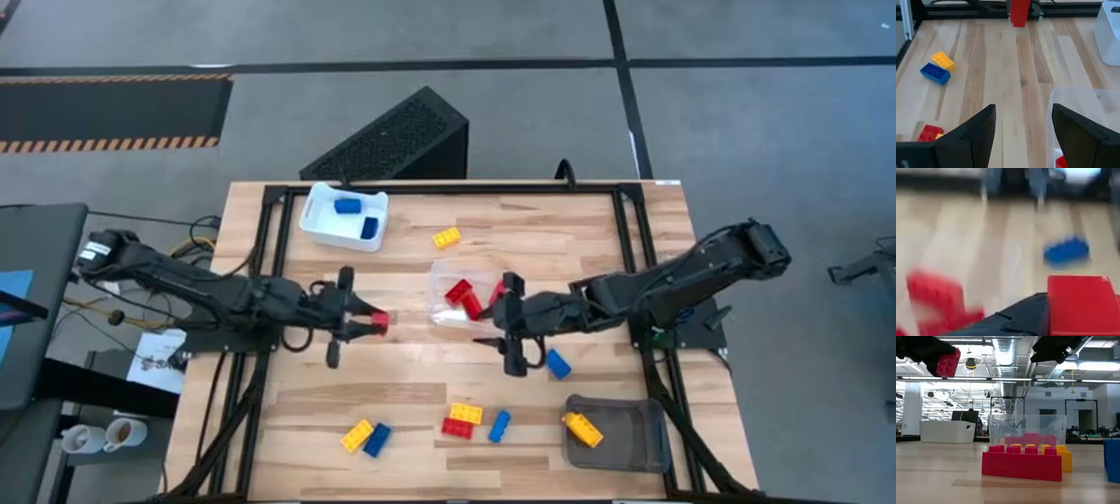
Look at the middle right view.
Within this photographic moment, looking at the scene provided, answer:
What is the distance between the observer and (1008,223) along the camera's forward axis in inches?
23.62

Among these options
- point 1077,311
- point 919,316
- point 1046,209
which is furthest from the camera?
point 1046,209

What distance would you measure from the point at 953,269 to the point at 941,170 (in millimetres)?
367

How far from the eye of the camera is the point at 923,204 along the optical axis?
2.130 feet

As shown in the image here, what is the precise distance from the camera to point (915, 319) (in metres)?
0.40

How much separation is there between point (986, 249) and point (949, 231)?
79mm

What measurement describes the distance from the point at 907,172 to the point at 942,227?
0.23 metres

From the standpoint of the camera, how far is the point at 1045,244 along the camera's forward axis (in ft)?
1.78

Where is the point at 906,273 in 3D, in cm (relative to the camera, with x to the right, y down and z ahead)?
(-13.1, 2.8, 47.5)

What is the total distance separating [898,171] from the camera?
2.474ft

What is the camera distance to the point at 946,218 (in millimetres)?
608

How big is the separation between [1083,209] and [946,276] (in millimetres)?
313

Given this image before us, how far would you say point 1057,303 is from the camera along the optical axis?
0.296 ft

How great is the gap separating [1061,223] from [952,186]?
232mm

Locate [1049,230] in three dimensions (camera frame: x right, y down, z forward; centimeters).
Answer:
(7.2, -3.6, 58.1)

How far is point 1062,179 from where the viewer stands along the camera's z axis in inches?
28.01

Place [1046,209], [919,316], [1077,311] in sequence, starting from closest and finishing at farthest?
[1077,311] < [919,316] < [1046,209]

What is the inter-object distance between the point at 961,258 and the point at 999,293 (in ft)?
0.31

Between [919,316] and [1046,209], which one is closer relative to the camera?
[919,316]

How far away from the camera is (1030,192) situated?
2.235 feet

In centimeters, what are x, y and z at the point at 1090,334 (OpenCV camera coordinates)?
(1.9, 1.9, 7.7)
